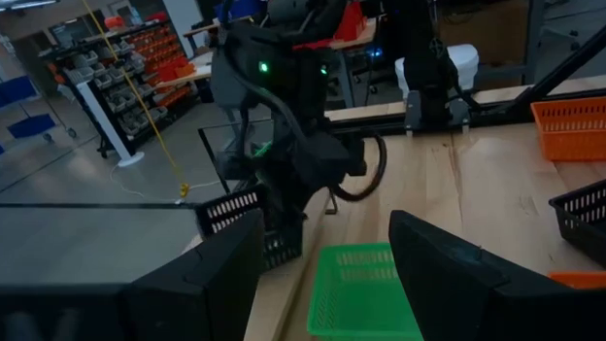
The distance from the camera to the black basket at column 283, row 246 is 38 cm.
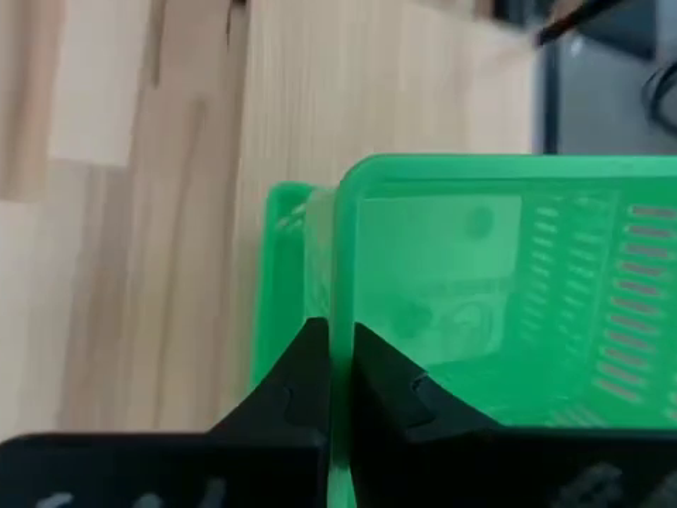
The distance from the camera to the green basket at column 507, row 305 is 21 cm.
